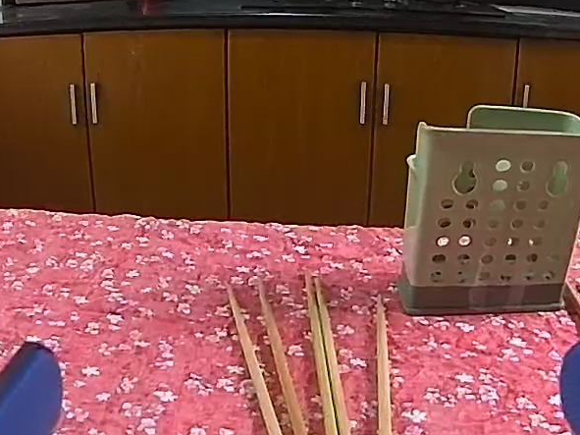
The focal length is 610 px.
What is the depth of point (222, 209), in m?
1.601
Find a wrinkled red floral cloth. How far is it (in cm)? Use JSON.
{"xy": [79, 326], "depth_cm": 39.1}
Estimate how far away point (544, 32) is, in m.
1.464
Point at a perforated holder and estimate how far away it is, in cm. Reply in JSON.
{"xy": [498, 216], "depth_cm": 40.1}
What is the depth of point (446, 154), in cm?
38.2
